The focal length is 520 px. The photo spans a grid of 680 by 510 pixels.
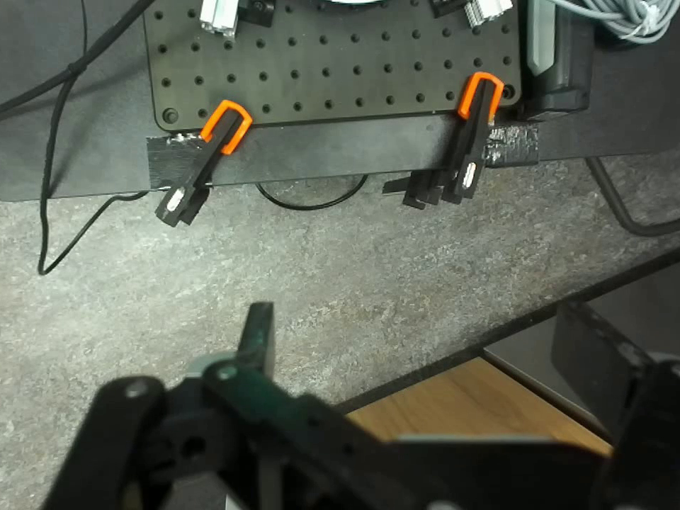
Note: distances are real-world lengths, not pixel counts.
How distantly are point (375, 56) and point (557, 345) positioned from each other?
0.322 meters

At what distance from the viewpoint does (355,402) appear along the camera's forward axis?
1.267 m

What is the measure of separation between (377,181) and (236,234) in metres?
0.355

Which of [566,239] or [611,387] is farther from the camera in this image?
[566,239]

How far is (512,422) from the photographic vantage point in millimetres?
903

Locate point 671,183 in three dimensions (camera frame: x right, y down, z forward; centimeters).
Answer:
(82.8, -18.0, 135.4)

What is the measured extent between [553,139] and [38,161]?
44.2 centimetres

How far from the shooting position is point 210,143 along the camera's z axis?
40.0 centimetres

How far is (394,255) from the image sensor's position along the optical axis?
4.146 ft

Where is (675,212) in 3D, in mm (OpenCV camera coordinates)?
(843, -107, 1365)

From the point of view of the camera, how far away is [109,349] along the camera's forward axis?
46.39 inches

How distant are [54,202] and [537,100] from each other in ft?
3.480

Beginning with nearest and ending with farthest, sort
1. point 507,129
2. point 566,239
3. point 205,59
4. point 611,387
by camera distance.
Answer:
1. point 611,387
2. point 205,59
3. point 507,129
4. point 566,239

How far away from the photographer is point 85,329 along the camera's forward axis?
1.166 m

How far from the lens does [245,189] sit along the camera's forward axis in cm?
119.2

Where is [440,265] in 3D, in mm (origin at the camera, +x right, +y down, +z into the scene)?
(243, 27, 1285)

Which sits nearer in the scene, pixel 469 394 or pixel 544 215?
pixel 469 394

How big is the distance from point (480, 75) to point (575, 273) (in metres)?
1.057

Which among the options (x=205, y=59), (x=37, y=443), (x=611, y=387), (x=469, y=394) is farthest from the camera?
(x=37, y=443)

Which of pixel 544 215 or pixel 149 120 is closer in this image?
pixel 149 120

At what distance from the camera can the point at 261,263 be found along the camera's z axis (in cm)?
121.5

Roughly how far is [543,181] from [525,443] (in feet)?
4.260

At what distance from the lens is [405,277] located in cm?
127.5
